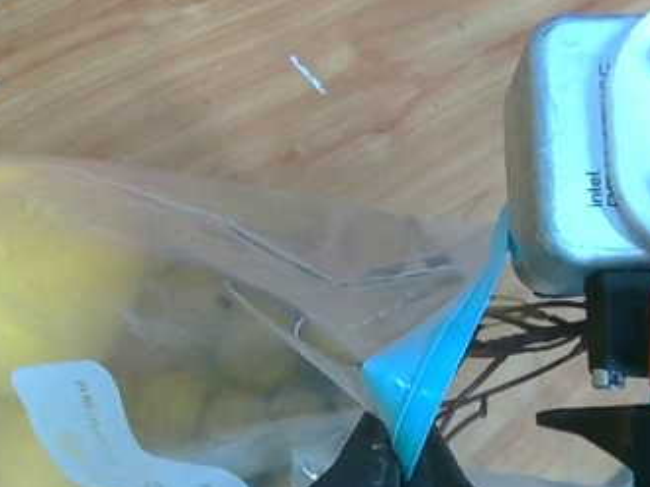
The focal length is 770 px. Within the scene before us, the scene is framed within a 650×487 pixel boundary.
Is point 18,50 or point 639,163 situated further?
point 18,50

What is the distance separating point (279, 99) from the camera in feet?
1.40

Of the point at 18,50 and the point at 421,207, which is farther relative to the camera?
the point at 421,207

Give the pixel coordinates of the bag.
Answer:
(260, 273)

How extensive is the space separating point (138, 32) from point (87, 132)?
59 millimetres

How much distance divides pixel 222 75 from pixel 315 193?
7.6cm

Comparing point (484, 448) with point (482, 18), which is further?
point (482, 18)

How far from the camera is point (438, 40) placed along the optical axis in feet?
1.53

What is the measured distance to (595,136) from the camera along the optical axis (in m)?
0.12

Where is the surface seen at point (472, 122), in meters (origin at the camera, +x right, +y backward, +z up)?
(0.088, -0.463, 0.072)

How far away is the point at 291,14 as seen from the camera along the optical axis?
0.44 m

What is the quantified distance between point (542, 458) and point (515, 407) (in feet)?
0.12

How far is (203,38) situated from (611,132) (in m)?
0.33

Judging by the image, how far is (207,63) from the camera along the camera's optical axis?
41.6 cm

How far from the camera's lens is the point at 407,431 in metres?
0.11

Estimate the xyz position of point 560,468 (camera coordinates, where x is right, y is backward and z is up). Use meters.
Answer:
(0.139, -0.431, -0.132)

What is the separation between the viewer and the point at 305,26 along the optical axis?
1.444 feet

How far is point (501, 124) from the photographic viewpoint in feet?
1.54
